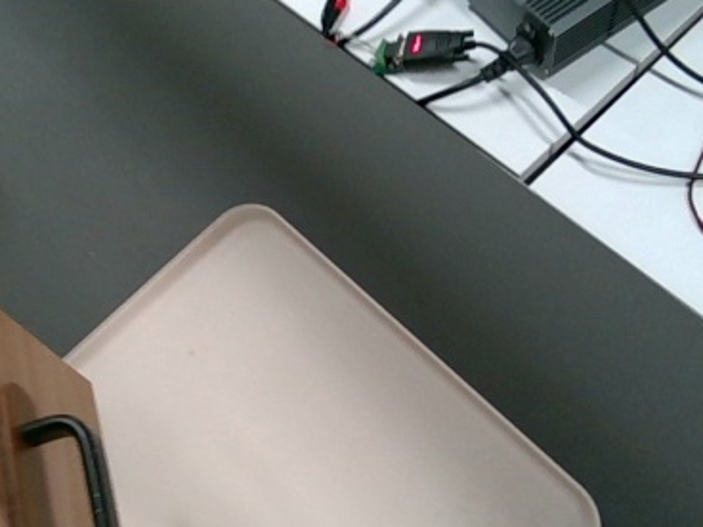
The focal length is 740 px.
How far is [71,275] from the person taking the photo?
63.5cm

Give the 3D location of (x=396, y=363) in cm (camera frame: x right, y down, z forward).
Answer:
(3.3, 7.7, 56.4)

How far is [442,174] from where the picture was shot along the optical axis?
24.75 inches

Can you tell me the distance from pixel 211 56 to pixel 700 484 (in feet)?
1.81

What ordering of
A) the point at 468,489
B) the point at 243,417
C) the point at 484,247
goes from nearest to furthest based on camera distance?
1. the point at 468,489
2. the point at 243,417
3. the point at 484,247

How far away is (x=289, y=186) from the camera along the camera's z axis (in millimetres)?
645

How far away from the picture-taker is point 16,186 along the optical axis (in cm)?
68.5

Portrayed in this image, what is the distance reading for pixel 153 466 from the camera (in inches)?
21.71

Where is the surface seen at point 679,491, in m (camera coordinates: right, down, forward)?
(0.218, 0.153, 0.502)

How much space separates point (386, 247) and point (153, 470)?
10.11 inches

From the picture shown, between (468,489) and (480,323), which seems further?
(480,323)

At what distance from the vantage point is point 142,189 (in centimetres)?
66.4

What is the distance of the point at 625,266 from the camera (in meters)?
0.57

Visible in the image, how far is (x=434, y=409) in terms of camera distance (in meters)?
0.55

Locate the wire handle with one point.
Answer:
(94, 522)

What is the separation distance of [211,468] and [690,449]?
1.111 feet

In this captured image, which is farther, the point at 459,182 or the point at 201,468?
the point at 459,182

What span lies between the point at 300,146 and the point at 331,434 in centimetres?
26.0
